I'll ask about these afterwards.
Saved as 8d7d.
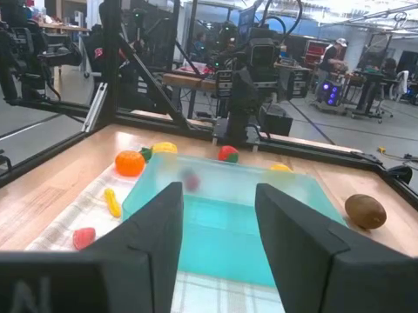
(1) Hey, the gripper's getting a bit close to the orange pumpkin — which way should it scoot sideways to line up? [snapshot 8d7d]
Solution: Left
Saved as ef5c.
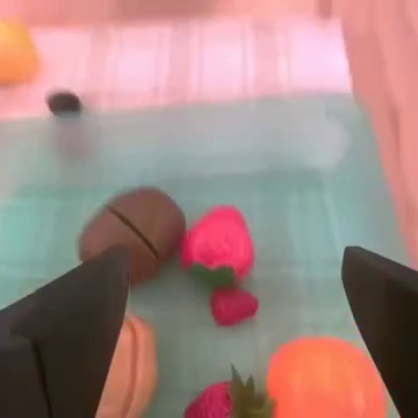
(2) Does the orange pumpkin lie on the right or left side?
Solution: Right
